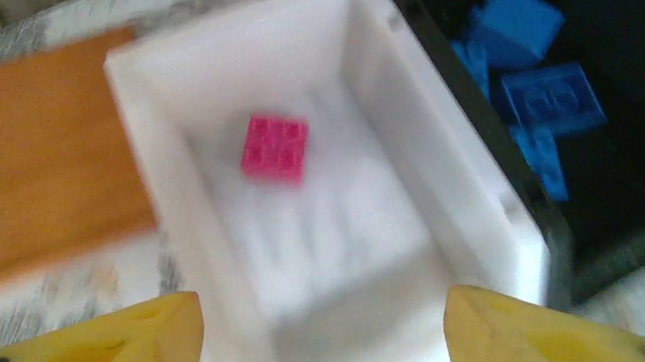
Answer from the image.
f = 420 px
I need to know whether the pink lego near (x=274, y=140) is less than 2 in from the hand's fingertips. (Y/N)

N

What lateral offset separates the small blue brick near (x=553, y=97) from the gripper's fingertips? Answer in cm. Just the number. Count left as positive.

-12.7

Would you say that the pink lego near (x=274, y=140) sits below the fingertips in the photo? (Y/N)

N

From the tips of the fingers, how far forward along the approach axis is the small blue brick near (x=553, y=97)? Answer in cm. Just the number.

14.8

